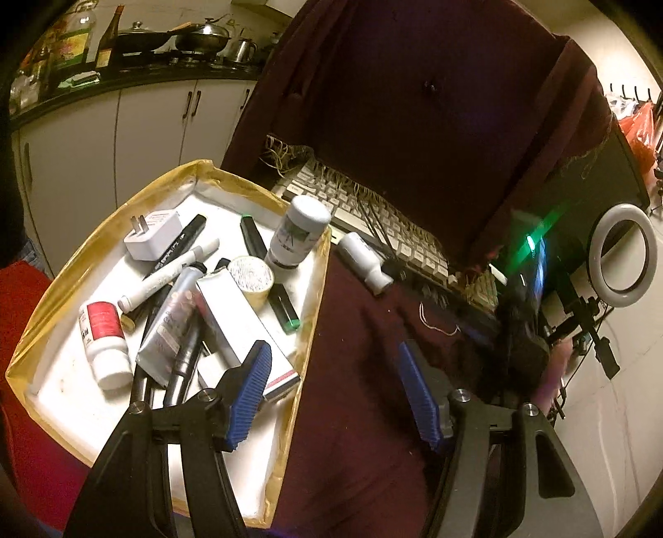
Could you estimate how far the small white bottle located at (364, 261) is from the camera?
32.0 centimeters from the camera.
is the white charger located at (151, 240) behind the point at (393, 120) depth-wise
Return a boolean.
false
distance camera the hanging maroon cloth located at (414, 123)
It's roughly 31.3 centimeters from the lens.
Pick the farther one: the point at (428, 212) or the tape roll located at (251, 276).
The point at (428, 212) is more distant.
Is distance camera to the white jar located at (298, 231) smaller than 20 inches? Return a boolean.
true
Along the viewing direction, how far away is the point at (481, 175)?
31.6 centimeters or so.
